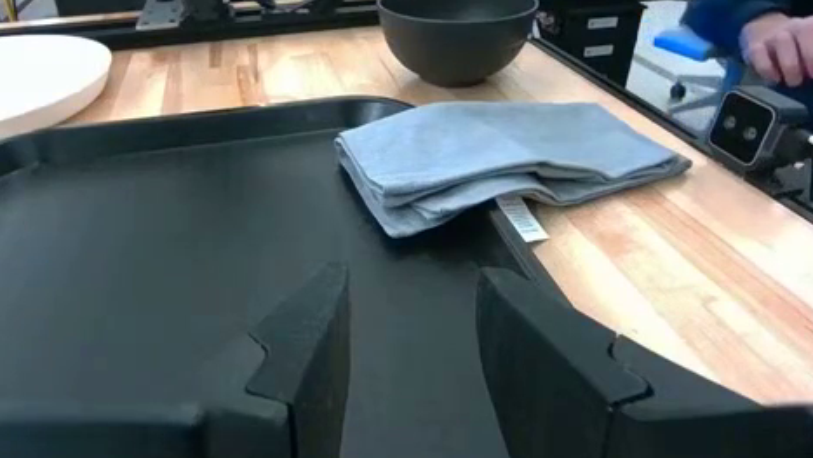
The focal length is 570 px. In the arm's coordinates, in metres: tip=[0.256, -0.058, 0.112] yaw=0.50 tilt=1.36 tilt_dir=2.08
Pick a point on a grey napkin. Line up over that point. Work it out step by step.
Grey napkin: at (450, 155)
Spot straight below the gripper: below the picture
Offset right in the picture ≈ 0.042 m
Offset up in the picture ≈ 0.233 m
Picture right, in the arm's axes = (cos(yaw), sin(yaw)) = (cos(0.50), sin(0.50)) = (0.878, 0.479)
Picture up, in the arm's axes = (-sin(yaw), cos(yaw)) = (-0.479, 0.878)
Move = offset right * picture right + offset up * picture up = 0.042 * (0.878, 0.479) + 0.233 * (-0.479, 0.878) = (-0.075, 0.225) m
Target = tip + move = (0.256, -0.058) + (-0.075, 0.225) = (0.181, 0.167) m
Length of the move = sqrt((-0.075)^2 + 0.225^2) = 0.237 m
Lined up before moving (within 0.02 m)? 0.237 >= 0.02, so no
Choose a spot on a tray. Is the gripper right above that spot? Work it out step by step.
Tray: at (93, 251)
Spot straight below the gripper: below the picture
Offset right in the picture ≈ -0.176 m
Offset up in the picture ≈ 0.179 m
Picture right, in the arm's axes = (cos(yaw), sin(yaw)) = (cos(0.50), sin(0.50)) = (0.878, 0.479)
Picture up, in the arm's axes = (-sin(yaw), cos(yaw)) = (-0.479, 0.878)
Move = offset right * picture right + offset up * picture up = -0.176 * (0.878, 0.479) + 0.179 * (-0.479, 0.878) = (-0.240, 0.073) m
Target = tip + move = (0.256, -0.058) + (-0.240, 0.073) = (0.016, 0.015) m
Length of the move = sqrt((-0.240)^2 + 0.073^2) = 0.251 m
Lined up (within 0.02 m)? 0.251 >= 0.02, so no
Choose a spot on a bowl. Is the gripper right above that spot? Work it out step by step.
Bowl: at (456, 25)
Spot straight below the gripper: below the picture
Offset right in the picture ≈ 0.065 m
Offset up in the picture ≈ 0.390 m
Picture right, in the arm's axes = (cos(yaw), sin(yaw)) = (cos(0.50), sin(0.50)) = (0.878, 0.479)
Picture up, in the arm's axes = (-sin(yaw), cos(yaw)) = (-0.479, 0.878)
Move = offset right * picture right + offset up * picture up = 0.065 * (0.878, 0.479) + 0.390 * (-0.479, 0.878) = (-0.130, 0.374) m
Target = tip + move = (0.256, -0.058) + (-0.130, 0.374) = (0.126, 0.316) m
Length of the move = sqrt((-0.130)^2 + 0.374^2) = 0.396 m
Lined up (within 0.02 m)? 0.396 >= 0.02, so no
